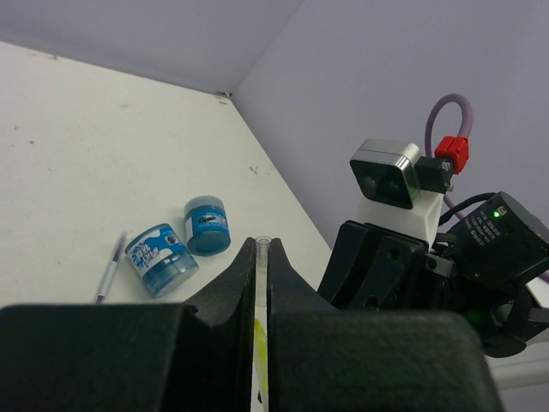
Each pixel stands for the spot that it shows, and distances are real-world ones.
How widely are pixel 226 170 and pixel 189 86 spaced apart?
11.49 inches

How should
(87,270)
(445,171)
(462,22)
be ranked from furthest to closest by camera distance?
1. (462,22)
2. (87,270)
3. (445,171)

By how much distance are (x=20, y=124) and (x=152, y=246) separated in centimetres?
25.6

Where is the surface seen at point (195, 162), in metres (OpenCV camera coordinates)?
(-0.165, -0.089, 0.651)

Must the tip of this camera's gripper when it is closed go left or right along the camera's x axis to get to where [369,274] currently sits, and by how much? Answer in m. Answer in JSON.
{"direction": "right", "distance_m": 0.064}

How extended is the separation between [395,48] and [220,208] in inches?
20.94

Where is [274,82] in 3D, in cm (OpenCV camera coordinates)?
(-1.6, -34.0, 90.3)

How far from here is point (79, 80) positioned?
1.878 feet

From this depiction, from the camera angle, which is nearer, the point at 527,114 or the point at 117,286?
the point at 117,286

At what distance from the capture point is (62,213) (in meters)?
0.409

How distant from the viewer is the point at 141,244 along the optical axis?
398 mm

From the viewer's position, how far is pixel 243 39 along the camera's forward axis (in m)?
0.825

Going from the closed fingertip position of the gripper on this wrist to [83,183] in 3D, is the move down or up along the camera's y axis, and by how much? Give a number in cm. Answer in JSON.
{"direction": "up", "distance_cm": 5.9}

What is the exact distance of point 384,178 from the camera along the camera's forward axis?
213mm

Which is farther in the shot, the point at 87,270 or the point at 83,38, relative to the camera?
the point at 83,38

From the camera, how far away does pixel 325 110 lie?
82.6cm

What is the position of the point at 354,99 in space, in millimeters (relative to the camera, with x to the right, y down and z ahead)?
(176, -257, 783)

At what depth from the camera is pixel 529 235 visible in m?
0.222

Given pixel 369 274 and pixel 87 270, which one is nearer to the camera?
pixel 369 274

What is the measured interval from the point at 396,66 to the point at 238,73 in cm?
42.1

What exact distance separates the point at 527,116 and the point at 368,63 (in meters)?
0.336

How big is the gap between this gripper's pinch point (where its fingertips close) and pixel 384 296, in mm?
89

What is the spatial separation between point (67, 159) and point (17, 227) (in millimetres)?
132

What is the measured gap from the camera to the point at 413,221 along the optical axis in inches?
8.52

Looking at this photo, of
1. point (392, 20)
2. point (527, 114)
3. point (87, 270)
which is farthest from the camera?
point (392, 20)

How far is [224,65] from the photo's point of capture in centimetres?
86.5

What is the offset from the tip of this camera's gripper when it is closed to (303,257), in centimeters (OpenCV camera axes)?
(5.7, 7.9, 55.3)
